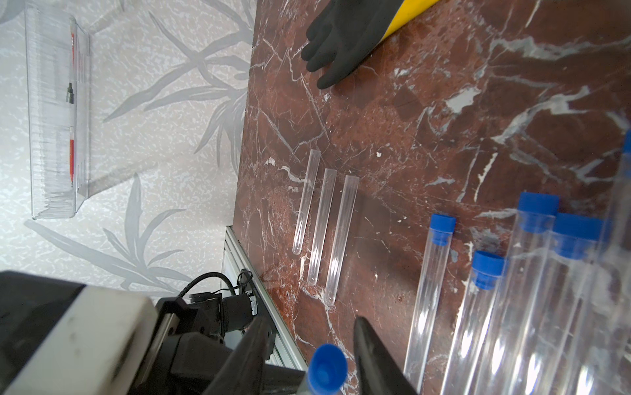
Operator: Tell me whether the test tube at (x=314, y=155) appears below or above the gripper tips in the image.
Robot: above
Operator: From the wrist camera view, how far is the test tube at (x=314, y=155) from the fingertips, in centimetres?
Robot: 24.4
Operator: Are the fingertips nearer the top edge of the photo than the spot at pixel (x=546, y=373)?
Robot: yes
